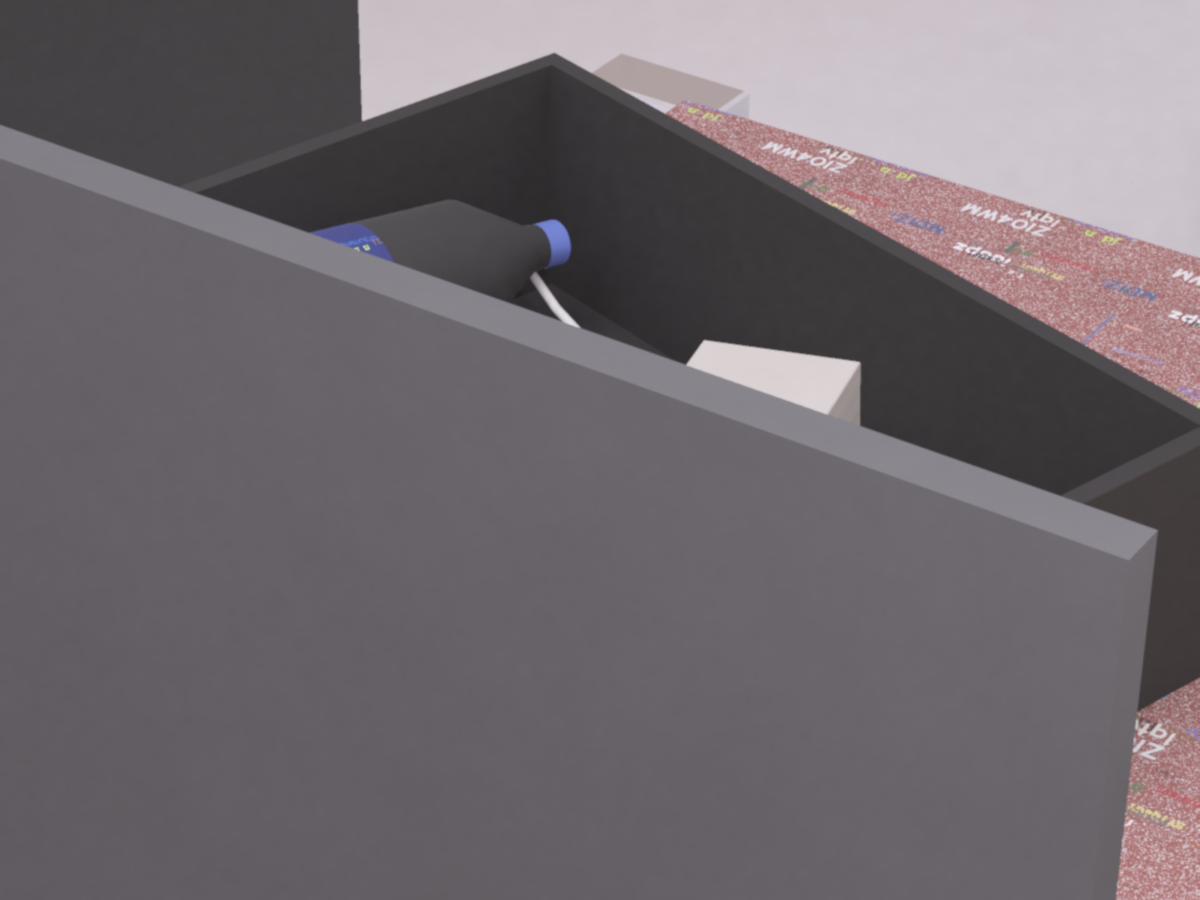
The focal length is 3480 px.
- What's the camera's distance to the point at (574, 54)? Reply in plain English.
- That's 4.72 meters.
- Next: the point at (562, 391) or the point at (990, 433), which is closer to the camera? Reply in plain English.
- It's the point at (562, 391).
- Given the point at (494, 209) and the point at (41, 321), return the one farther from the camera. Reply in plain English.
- The point at (494, 209) is further.
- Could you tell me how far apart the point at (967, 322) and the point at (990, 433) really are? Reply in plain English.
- I get 0.07 meters.
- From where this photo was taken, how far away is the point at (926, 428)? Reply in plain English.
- Depth: 2.12 meters.
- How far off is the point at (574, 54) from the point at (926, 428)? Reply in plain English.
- They're about 2.66 meters apart.
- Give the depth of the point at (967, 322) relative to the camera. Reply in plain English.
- The camera is 2.06 meters from the point at (967, 322).
